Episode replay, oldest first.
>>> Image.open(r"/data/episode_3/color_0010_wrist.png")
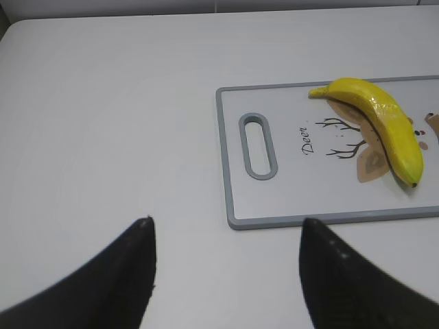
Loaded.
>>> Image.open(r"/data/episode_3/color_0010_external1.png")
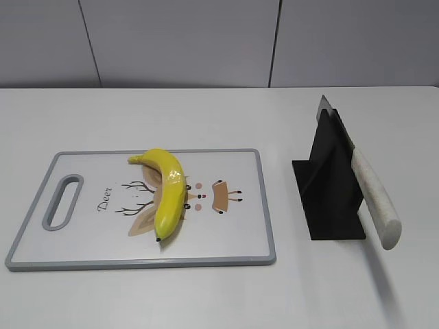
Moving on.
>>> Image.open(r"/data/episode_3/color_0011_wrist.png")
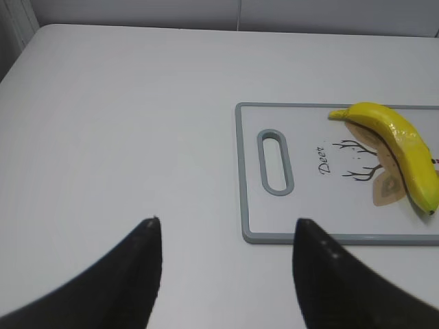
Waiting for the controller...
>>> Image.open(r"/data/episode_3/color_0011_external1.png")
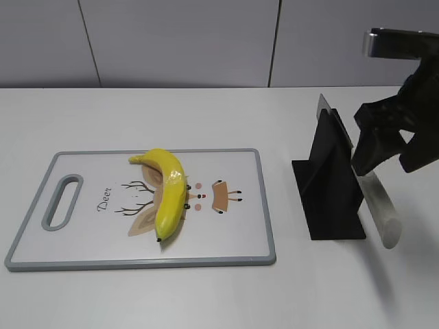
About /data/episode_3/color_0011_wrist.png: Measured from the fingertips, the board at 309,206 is 30.1 centimeters away.
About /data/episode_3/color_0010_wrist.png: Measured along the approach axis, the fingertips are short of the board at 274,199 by 24.6 centimeters.
